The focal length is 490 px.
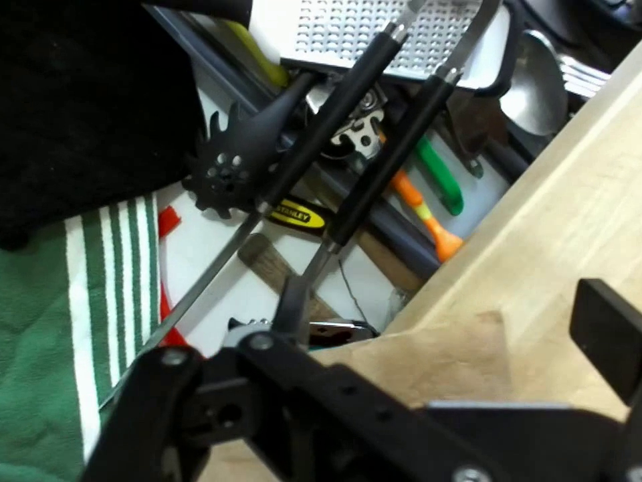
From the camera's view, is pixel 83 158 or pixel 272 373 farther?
pixel 83 158

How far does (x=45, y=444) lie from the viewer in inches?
13.86

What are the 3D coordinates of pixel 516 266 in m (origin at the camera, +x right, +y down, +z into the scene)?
(0.093, 0.012, 0.229)

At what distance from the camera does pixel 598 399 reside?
0.250 m

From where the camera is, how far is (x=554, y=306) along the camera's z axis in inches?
9.28

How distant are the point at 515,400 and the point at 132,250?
27.2 cm

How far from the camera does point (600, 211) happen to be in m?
0.228

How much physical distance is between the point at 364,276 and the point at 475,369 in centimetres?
18.9

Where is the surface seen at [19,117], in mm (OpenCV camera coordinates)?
(-184, -76, 311)

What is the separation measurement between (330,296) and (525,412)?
1.081 feet

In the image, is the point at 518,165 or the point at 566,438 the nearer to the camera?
the point at 566,438

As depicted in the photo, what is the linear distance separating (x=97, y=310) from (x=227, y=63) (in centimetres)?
19.8

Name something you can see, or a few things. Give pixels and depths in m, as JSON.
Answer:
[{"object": "green striped cloth", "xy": [15, 349], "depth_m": 0.339}]

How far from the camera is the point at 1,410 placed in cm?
33.7

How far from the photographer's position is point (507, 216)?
0.228 m

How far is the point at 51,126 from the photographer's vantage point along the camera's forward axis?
0.316 m

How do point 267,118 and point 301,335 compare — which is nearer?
point 301,335

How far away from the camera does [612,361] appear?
0.432 ft
